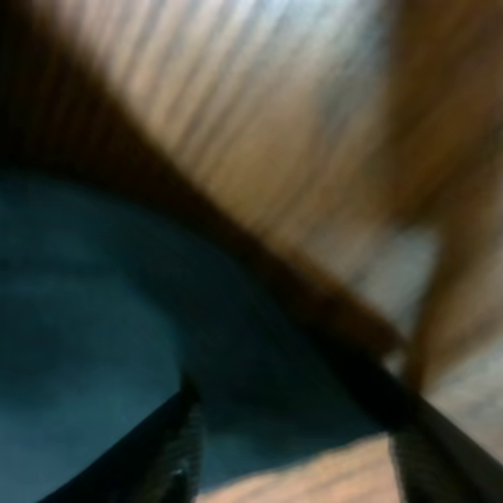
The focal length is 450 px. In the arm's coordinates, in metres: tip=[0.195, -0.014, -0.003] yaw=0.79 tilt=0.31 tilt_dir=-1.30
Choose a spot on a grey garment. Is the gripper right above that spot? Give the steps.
Grey garment: at (44, 298)
Spot straight below the gripper: (295, 416)
Error right in the picture ≈ -0.048 m
Error up in the picture ≈ 0.027 m
Picture right, in the arm's axes = (cos(yaw), sin(yaw)) = (cos(0.79), sin(0.79)) = (0.704, 0.710)
Picture up, in the arm's axes = (-sin(yaw), cos(yaw)) = (-0.710, 0.704)
Move = error right · picture right + error up · picture up = -0.048 · (0.704, 0.710) + 0.027 · (-0.710, 0.704) = (-0.053, -0.015) m
New position = tip + move = (0.195, -0.014) + (-0.053, -0.015) = (0.142, -0.029) m
Length of the move = √((-0.053)² + (-0.015)²) = 0.055 m
Lined up (within 0.02 m)? 0.055 ≥ 0.02, so no
